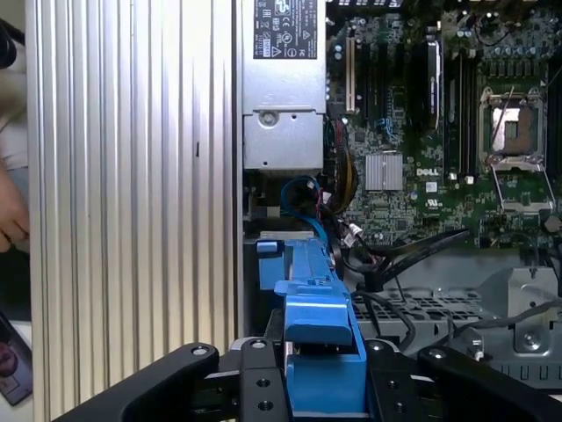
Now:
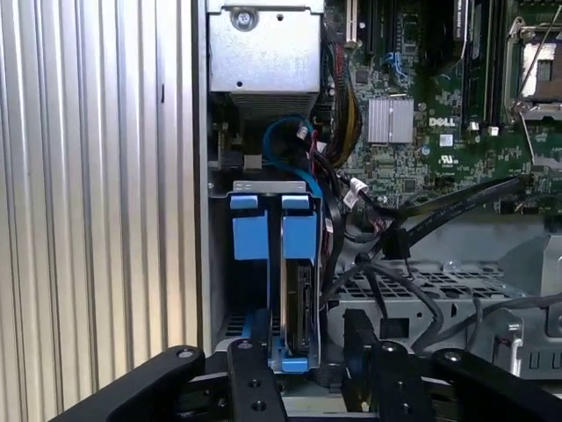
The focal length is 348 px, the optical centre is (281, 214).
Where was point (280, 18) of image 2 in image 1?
[294, 117]
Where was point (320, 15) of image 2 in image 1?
[323, 114]
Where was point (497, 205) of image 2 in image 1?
[477, 240]
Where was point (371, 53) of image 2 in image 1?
[367, 118]
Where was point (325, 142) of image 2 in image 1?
[330, 192]
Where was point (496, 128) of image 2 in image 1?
[471, 178]
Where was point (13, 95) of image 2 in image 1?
[80, 153]
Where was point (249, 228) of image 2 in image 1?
[271, 265]
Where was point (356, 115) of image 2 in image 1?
[353, 174]
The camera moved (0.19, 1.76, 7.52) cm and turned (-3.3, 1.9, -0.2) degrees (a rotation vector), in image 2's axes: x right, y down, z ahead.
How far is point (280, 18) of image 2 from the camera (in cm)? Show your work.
Match in image 1: (294, 117)
Lens distortion: small
Without the rotation = (294, 117) rotated by (3.3, -1.9, 0.2) degrees = (283, 95)
Parallax in y = 95 − 18 = 77 px
Pixels from centre = 95 − 214 = -119 px
Depth = (focal length × move down − pixels from centre × move ahead) / parallax = (348 × 1.76 − (-119) × 7.52) / 77 = (612.48 − (-894.88)) / 77 = 1507.36 / 77 = 19.6 cm
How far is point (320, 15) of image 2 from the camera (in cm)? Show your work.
Match in image 1: (323, 114)
Lens distortion: small
Without the rotation = (323, 114) rotated by (3.3, -1.9, 0.2) degrees = (312, 92)
Parallax in y = 92 − 15 = 77 px
Pixels from centre = 92 − 214 = -122 px
Depth = (focal length × move down − pixels from centre × move ahead) / parallax = (348 × 1.76 − (-122) × 7.52) / 77 = (612.48 − (-917.44)) / 77 = 1529.92 / 77 = 19.9 cm
